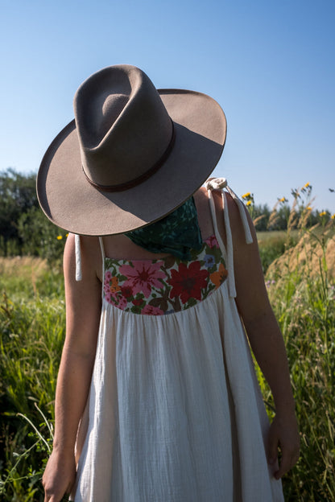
(1) how wide is the tan fedora hat near (129, 153), more than 10 inches? (Y/N)
Solution: Y
(2) From this vantage point, how far off is the tan fedora hat near (129, 153) (inches)?
Solution: 36.9
